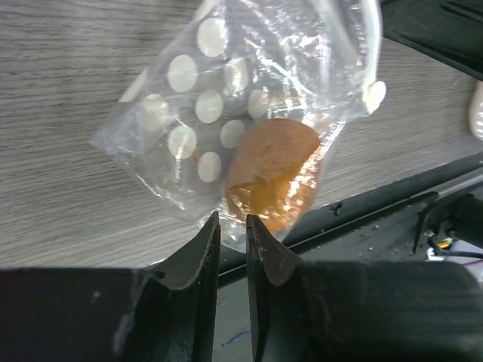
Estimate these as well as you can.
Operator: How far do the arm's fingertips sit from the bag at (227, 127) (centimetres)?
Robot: 6 cm
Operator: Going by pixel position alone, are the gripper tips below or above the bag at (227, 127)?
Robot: below
